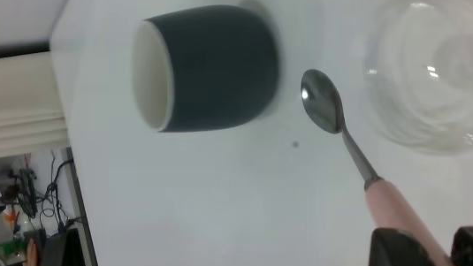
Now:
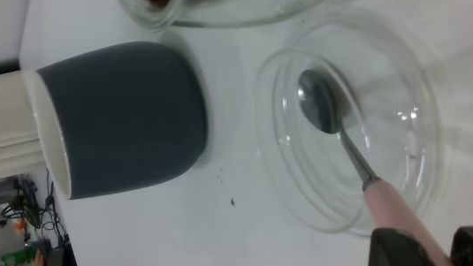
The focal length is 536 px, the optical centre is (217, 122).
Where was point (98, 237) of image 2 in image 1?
[127, 205]
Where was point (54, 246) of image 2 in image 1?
[51, 234]
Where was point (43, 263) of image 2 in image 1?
[37, 252]
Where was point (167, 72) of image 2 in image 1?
[250, 29]
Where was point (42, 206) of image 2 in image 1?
[41, 194]
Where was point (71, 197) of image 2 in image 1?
[163, 129]
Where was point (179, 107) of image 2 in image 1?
[258, 59]
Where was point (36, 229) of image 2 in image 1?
[31, 218]
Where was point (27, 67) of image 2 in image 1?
[59, 48]
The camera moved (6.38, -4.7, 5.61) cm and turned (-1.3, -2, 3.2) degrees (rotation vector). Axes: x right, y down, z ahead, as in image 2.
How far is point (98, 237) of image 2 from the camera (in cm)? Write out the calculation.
In image 1: (127, 205)
Lens distortion: small
Corrected for the turn = (127, 205) rotated by (1.3, 2, -3.2) degrees = (151, 197)
Disparity in x = 151 - 98 = 53 px
Pixels from centre = 151 - 217 = -66 px
Depth = (focal length * move right - pixels from centre * move ahead) / disparity = (536 * 6.38 - (-66) * 5.61) / 53 = (3419.68 - (-370.26)) / 53 = 3789.94 / 53 = 71.5 cm
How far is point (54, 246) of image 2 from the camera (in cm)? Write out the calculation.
In image 1: (51, 234)
Lens distortion: small
Corrected for the turn = (51, 234) rotated by (1.3, 2, -3.2) degrees = (78, 229)
Disparity in x = 78 - 54 = 24 px
Pixels from centre = 78 - 217 = -139 px
Depth = (focal length * move right - pixels from centre * move ahead) / disparity = (536 * 6.38 - (-139) * 5.61) / 24 = (3419.68 - (-779.79)) / 24 = 4199.47 / 24 = 175.0 cm
